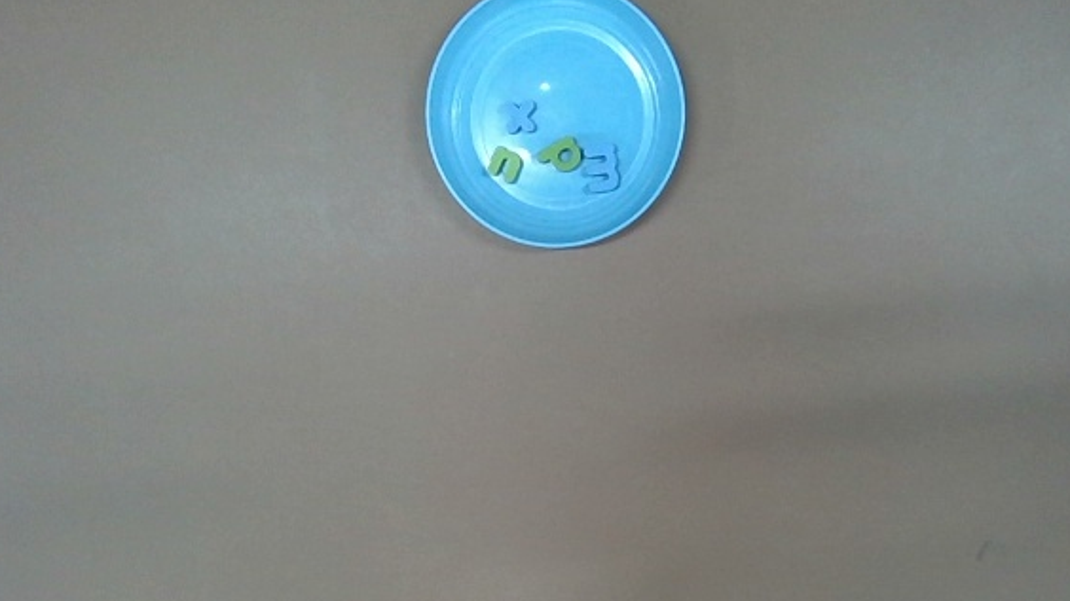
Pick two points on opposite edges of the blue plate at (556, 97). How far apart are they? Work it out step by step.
Physical size ≈ 19.8 cm
Edge pixels: (427, 112), (683, 112)
Size in the image = 683 − 427 = 256 px
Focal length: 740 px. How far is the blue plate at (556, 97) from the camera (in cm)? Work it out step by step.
Depth = focal length × physical size ÷ size in the image = 740 × 19.8 ÷ 256 = 57.2 cm
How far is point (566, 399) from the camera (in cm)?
62.6
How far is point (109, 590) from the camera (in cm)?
66.2
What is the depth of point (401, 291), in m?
0.611
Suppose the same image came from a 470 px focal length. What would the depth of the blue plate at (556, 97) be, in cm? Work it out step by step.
Depth = focal length × physical size ÷ size in the image = 470 × 19.8 ÷ 256 = 36.4 cm
